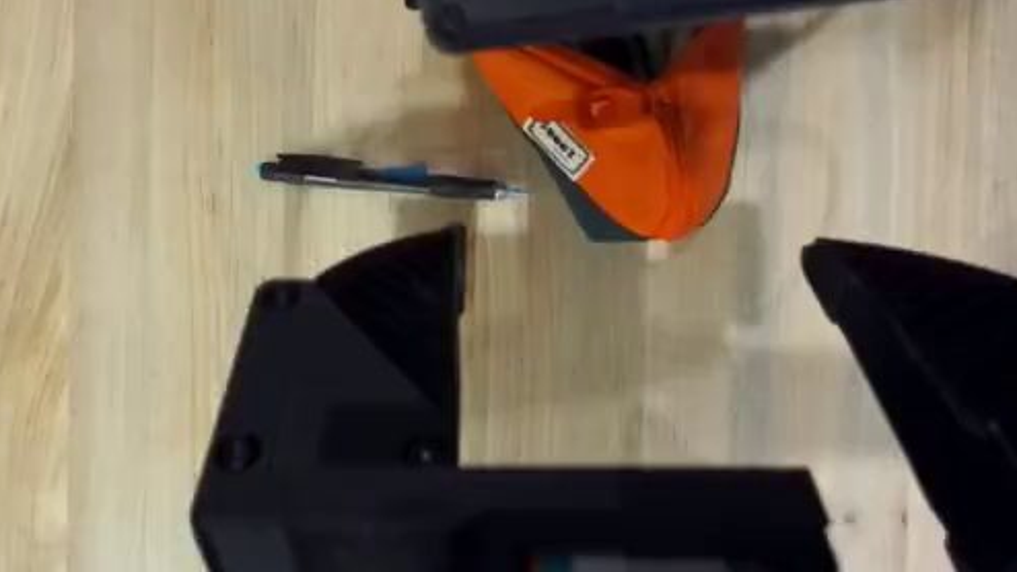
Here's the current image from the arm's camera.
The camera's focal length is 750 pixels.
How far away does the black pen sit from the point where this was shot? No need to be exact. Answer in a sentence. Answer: The distance from the camera to the black pen comes out to 402 millimeters.
